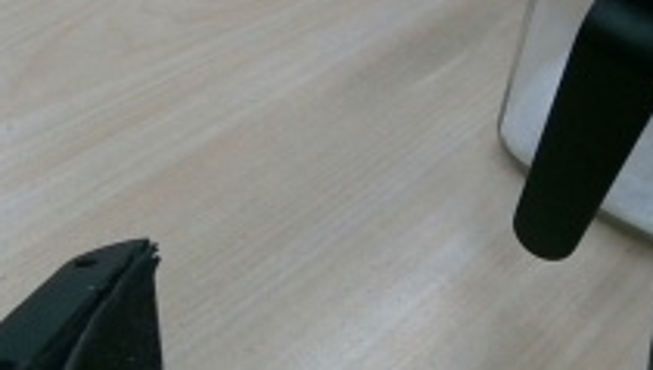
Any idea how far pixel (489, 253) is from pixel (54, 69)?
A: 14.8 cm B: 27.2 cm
A
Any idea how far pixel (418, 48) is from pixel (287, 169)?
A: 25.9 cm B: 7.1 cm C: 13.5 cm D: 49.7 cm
B
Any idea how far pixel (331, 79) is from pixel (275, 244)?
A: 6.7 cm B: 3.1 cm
A
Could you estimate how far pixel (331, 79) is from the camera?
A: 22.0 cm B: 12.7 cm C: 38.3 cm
A
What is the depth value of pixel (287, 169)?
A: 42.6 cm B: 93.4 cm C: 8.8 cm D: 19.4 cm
D
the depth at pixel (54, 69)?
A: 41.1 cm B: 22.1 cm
B
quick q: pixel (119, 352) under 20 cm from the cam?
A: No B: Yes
B
